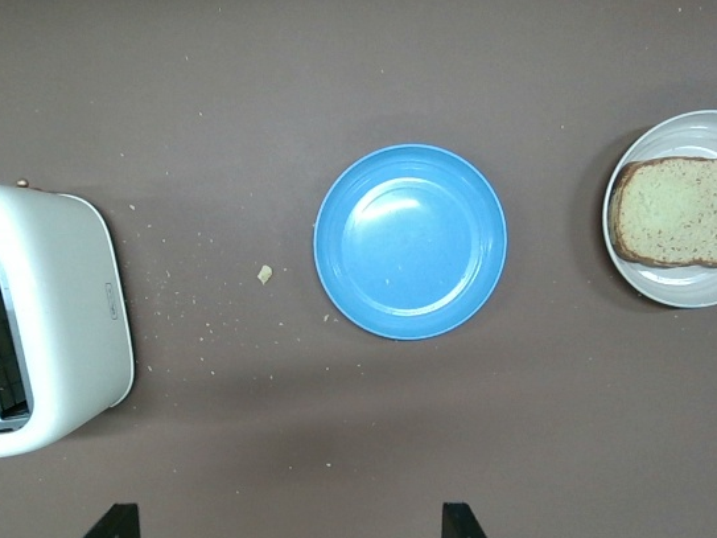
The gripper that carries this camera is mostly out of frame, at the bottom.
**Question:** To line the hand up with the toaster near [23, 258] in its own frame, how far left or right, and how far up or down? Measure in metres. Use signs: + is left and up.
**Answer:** [0.225, 0.090]

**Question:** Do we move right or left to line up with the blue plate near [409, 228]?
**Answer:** right

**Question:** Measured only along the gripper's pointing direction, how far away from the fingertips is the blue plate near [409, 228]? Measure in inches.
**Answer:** 15.2

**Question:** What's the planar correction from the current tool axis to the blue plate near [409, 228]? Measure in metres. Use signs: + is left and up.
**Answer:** [-0.099, 0.126]

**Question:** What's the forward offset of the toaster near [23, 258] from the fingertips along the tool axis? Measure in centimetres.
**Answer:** 23.9

